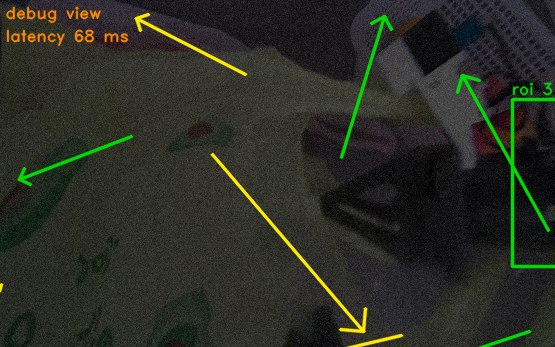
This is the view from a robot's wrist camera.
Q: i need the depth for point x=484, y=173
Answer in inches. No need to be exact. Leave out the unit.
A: 6
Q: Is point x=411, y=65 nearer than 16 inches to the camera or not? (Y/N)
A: Y
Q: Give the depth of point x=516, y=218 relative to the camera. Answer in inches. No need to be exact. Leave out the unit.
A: 6
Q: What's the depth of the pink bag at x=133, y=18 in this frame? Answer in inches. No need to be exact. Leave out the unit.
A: 13
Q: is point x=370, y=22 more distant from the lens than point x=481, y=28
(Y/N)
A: N
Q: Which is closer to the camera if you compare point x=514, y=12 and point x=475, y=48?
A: point x=514, y=12
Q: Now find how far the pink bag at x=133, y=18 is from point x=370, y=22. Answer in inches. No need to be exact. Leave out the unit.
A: 11
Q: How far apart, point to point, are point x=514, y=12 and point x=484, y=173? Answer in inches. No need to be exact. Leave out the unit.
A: 15
